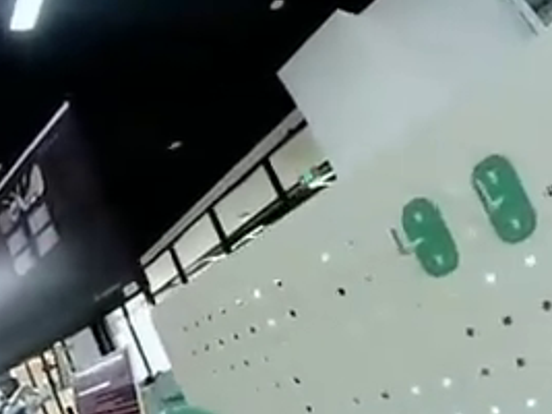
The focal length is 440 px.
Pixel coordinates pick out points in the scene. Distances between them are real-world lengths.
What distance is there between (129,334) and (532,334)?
622.7cm

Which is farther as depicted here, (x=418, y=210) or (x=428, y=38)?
(x=428, y=38)

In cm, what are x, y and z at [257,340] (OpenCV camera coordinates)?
(-1.3, 11.2, 35.8)

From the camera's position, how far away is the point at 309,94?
3088 millimetres

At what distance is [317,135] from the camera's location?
3.08 metres

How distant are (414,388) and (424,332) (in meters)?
0.04

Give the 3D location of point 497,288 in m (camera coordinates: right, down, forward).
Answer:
(0.125, 0.039, 0.217)

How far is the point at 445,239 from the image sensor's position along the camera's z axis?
236mm

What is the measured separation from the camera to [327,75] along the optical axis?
2.98m

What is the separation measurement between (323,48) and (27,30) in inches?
78.09

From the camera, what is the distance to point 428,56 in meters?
2.55

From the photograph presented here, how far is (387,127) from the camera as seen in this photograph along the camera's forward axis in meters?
2.77

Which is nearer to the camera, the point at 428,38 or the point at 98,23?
the point at 98,23

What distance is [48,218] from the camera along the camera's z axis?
0.70 meters

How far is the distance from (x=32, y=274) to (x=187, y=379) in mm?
460

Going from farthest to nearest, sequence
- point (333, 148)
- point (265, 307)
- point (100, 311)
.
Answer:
point (333, 148), point (100, 311), point (265, 307)

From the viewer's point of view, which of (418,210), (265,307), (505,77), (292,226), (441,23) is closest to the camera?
(505,77)

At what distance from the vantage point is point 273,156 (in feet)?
13.43

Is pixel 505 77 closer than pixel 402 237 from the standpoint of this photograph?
Yes

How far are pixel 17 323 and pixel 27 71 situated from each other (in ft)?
6.58

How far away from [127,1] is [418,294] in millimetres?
2471

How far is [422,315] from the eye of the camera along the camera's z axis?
252 millimetres

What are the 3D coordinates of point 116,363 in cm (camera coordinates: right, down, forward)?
(-29.1, 29.3, 74.2)
